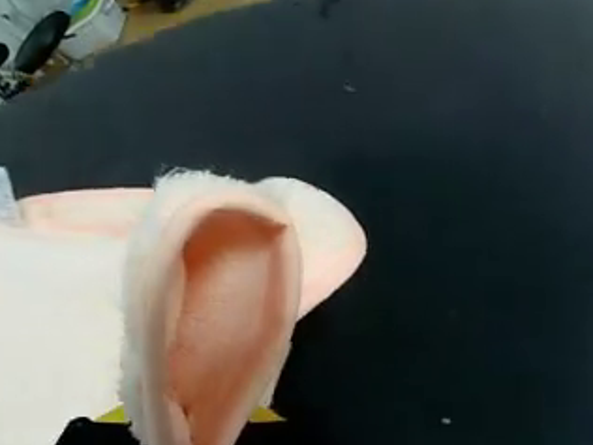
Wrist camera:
Operator: Depth of the spot at (x=408, y=348) from the viewer?
Robot: 14.0 cm
Operator: Compute the norm of the vector from the spot at (x=156, y=119) to the spot at (x=122, y=153).
Robot: 3.2 cm
Operator: Which is the closer of the two, the spot at (x=122, y=153) or the spot at (x=66, y=199)?
Robot: the spot at (x=66, y=199)
